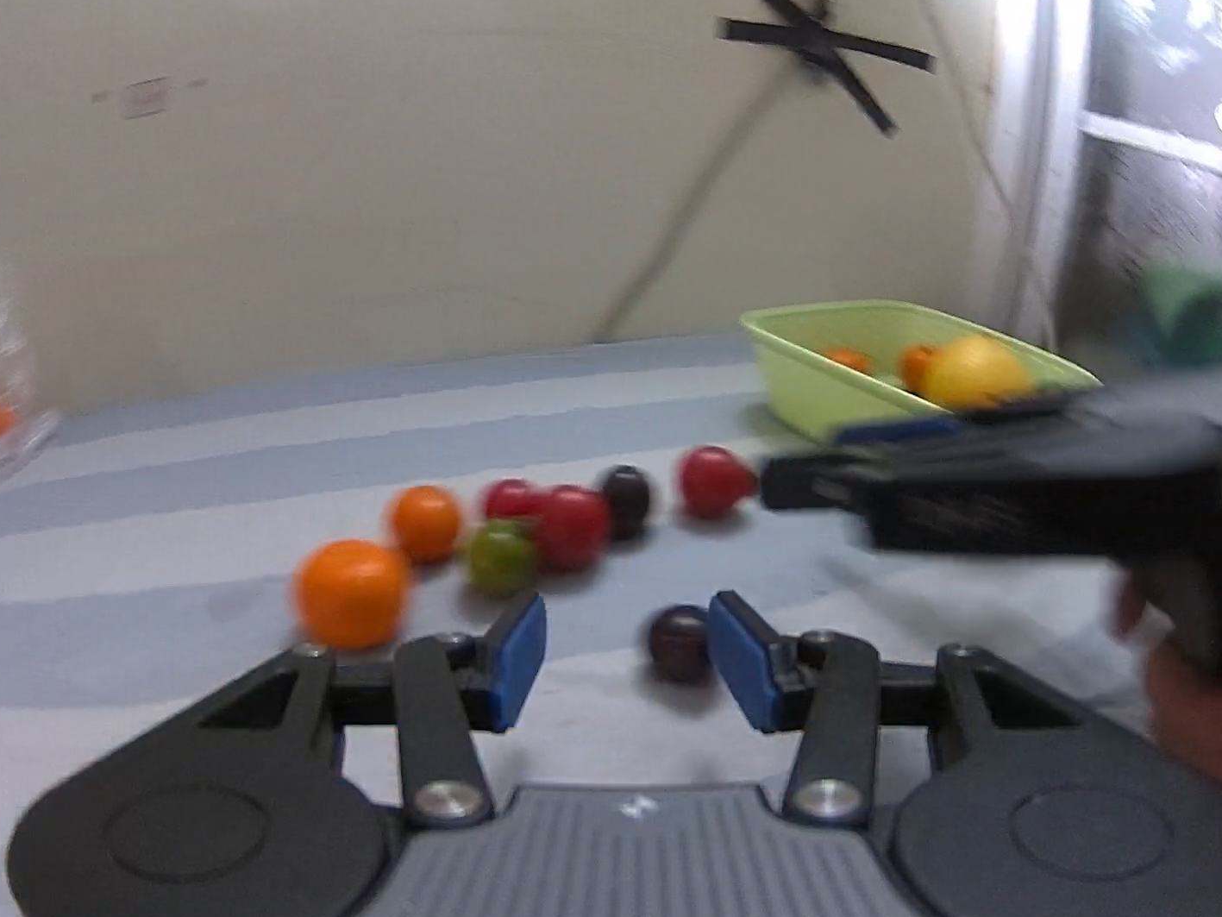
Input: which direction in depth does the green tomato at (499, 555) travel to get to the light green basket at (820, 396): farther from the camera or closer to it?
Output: farther
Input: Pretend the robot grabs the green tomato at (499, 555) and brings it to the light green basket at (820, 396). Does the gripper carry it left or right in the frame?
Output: right
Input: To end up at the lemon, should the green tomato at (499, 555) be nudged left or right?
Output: right
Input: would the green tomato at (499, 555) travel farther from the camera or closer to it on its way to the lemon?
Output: farther
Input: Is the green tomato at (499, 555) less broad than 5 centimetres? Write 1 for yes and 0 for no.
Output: 1
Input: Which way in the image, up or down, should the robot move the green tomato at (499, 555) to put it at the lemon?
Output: up
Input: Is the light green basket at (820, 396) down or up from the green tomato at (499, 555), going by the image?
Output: up
